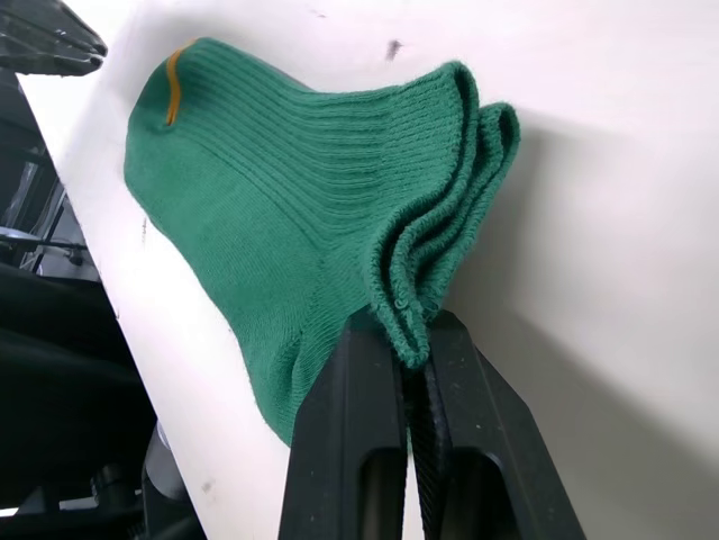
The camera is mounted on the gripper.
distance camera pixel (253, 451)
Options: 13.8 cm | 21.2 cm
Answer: 13.8 cm
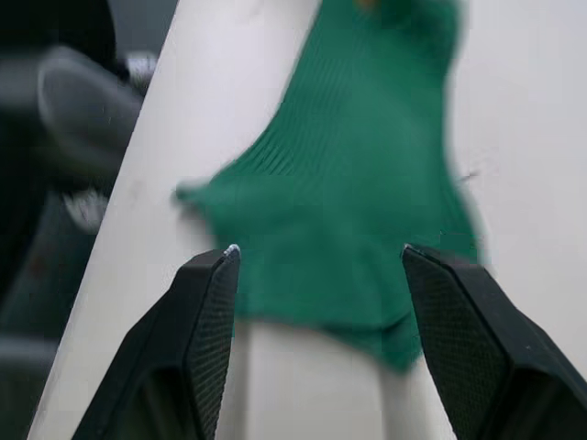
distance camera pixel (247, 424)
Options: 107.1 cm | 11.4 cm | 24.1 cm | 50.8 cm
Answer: 11.4 cm
